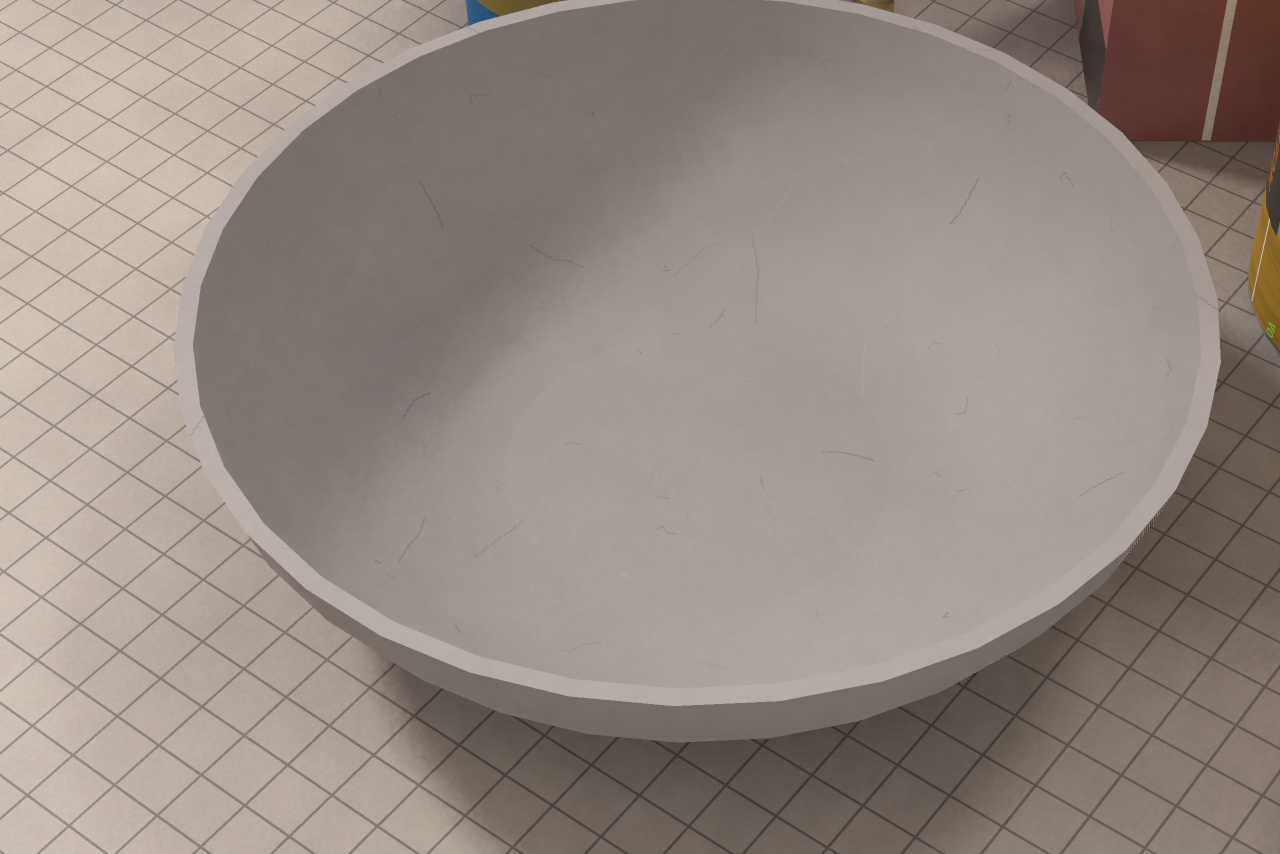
From the viewpoint of this photo, the bowl at (697, 361) is 41.8 cm away.
From where the picture was taken, pixel (929, 352) is about 41.4 cm away.
Pixel (765, 558) has a depth from the camera of 38.5 cm.
Out of pixel (1150, 147) and pixel (323, 627), closest to the camera is pixel (323, 627).
